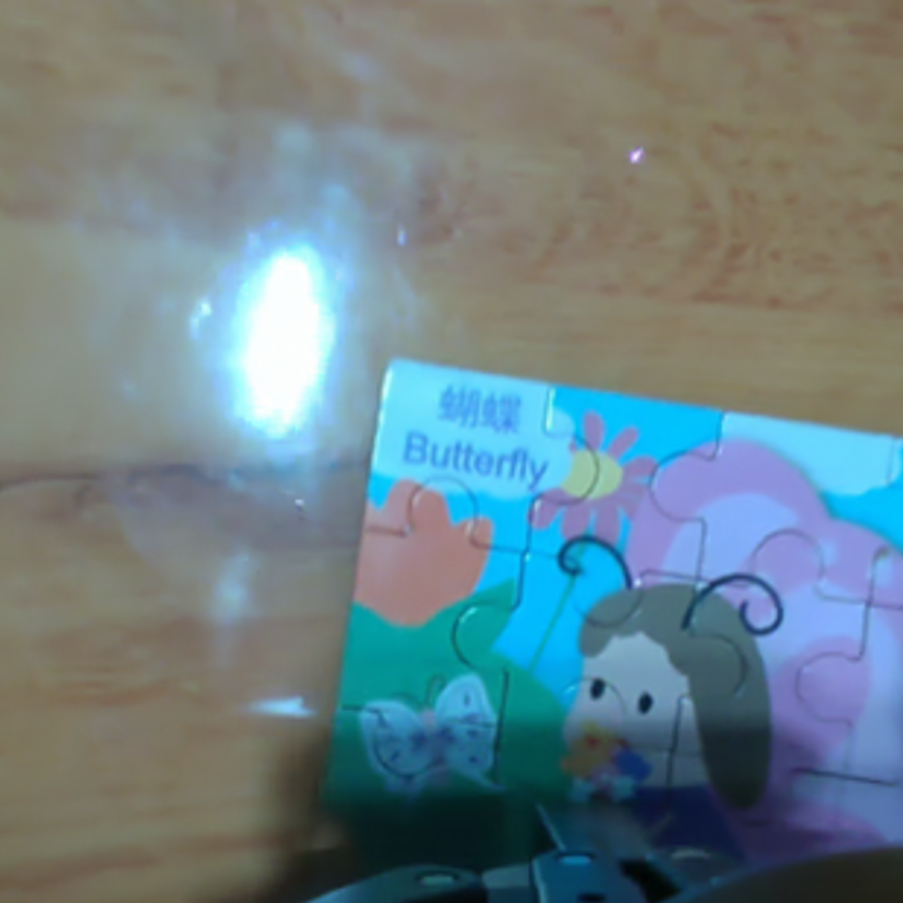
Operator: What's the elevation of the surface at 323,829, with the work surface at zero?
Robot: It's 0mm up.
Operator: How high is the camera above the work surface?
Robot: The camera is at 231mm.
